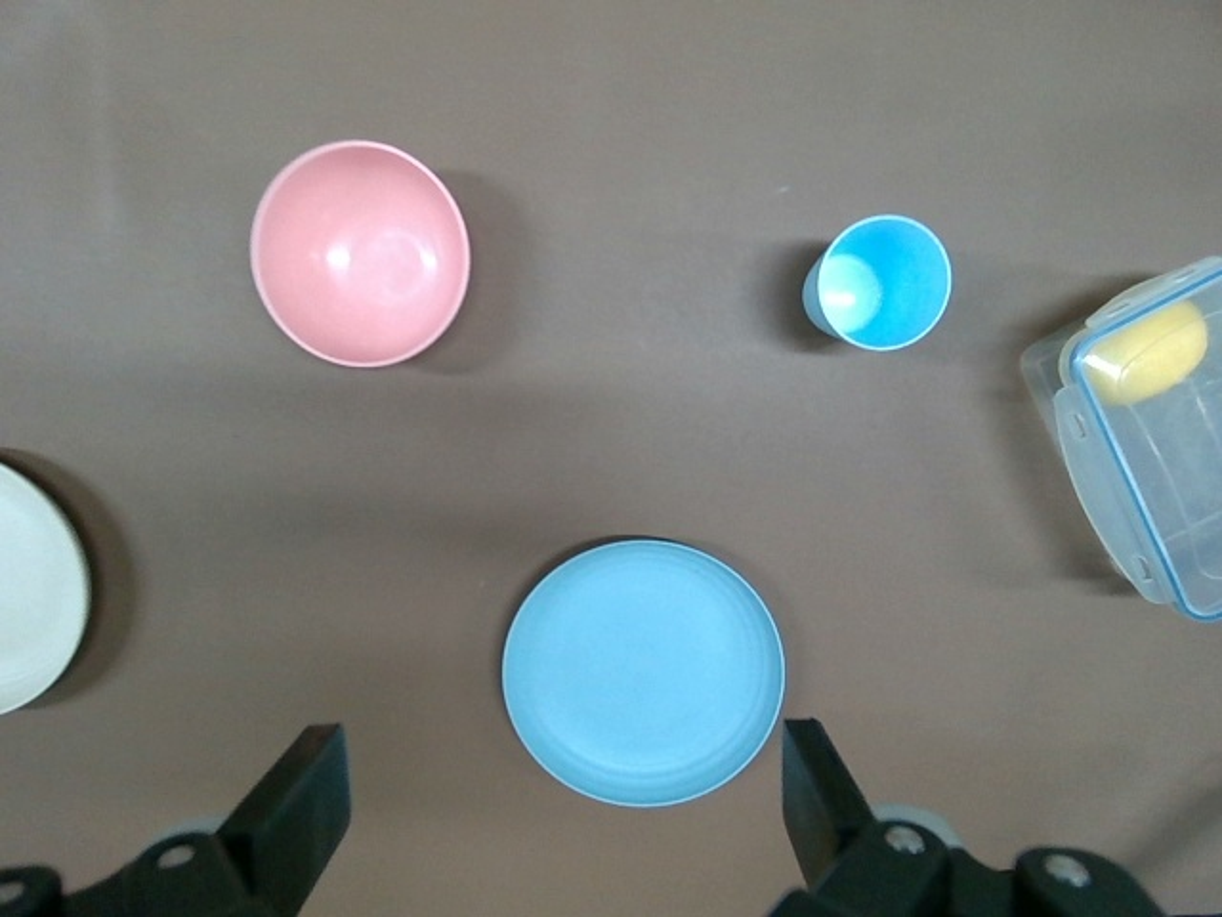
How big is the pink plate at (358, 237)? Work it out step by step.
Actual span ≈ 13.6 cm
Endpoints: (359, 142), (359, 365)
Span in pixels = 365 - 142 = 223 px
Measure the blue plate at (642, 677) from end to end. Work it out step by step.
Actual span ≈ 20.2 cm
Endpoints: (503, 673), (783, 673)
Span in pixels = 783 - 503 = 280 px
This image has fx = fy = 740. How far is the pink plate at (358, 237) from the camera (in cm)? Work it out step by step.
Depth = focal length × actual span / span in pixels = 740 × 13.6 / 223 = 45.1 cm
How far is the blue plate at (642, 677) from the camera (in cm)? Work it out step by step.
Depth = focal length × actual span / span in pixels = 740 × 20.2 / 280 = 53.4 cm
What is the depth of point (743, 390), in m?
0.512
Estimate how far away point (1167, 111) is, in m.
0.481
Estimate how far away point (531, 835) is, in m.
0.562
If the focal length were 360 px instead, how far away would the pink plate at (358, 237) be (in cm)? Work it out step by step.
Depth = focal length × actual span / span in pixels = 360 × 13.6 / 223 = 22.0 cm
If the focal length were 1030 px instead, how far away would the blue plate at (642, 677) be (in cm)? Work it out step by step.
Depth = focal length × actual span / span in pixels = 1030 × 20.2 / 280 = 74.3 cm
